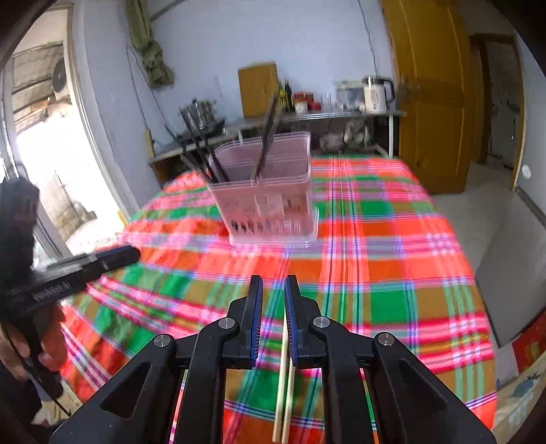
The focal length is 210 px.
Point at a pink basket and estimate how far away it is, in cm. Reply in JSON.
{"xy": [268, 210], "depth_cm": 29.3}
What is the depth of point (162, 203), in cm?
54.0
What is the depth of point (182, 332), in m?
0.230
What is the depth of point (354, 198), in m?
0.368
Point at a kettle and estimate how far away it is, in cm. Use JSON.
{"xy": [376, 99], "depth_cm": 99.3}
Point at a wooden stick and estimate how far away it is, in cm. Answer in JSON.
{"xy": [279, 406], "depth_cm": 14.6}
